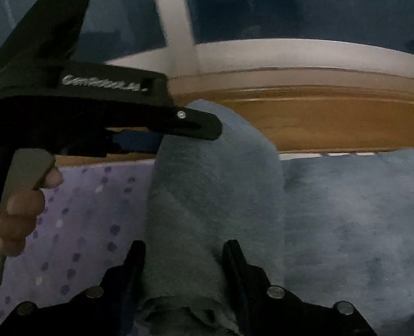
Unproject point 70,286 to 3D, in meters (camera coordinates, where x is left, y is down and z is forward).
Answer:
(0.147, 0.130, 0.210)

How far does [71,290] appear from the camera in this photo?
0.207m

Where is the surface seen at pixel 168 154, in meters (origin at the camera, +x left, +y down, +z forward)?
(0.025, -0.009, 0.154)

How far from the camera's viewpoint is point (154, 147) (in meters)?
0.163

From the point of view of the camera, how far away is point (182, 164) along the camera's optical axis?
15.1 centimetres

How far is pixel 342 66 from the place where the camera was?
38.8 cm

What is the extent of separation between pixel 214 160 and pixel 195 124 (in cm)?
3.1

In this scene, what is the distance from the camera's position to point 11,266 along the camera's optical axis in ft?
0.761

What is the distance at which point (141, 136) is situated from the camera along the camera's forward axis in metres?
0.157

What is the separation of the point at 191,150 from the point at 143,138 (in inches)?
1.33

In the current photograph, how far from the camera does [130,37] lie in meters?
0.374

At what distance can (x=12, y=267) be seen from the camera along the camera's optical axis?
0.230 meters

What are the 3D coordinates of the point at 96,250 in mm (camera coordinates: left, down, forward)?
(123, 92, 240)

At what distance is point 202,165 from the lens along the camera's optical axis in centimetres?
15.6
